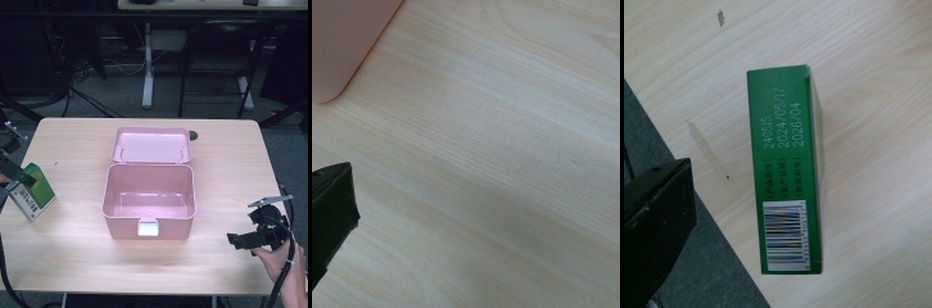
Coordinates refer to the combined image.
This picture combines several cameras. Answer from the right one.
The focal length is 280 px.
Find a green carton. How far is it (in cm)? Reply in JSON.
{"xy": [790, 169], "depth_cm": 12.4}
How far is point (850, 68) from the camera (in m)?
0.26
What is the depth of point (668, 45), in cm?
27.0
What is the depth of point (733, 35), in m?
0.27
